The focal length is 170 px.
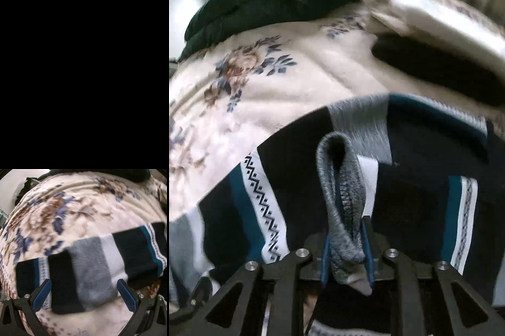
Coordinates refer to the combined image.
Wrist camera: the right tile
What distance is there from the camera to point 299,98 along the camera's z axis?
19.0 cm

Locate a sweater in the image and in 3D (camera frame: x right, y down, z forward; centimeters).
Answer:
[339,189], at (0.2, 1.4, 10.9)

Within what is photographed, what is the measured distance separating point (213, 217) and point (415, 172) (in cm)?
19.1

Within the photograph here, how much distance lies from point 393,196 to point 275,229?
9.9 cm

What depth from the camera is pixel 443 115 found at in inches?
5.33

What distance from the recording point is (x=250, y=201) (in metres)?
0.130

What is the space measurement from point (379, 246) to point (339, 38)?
0.295 metres

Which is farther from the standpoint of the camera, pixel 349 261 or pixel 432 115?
pixel 432 115

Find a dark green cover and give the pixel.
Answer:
(244, 17)

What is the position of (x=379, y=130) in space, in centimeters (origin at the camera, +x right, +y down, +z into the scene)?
(3.8, -3.4, 14.7)

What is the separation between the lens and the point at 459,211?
114 millimetres

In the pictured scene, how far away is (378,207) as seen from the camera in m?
0.121

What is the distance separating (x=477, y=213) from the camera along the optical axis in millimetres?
110

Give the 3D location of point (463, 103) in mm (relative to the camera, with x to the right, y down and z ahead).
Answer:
(169, -91, 168)

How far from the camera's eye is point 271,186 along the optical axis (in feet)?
0.435

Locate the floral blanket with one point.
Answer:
(211, 107)

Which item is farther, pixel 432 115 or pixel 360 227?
pixel 432 115

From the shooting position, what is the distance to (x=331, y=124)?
0.142 meters

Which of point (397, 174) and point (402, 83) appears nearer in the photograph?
point (397, 174)

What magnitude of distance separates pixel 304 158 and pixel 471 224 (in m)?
0.161
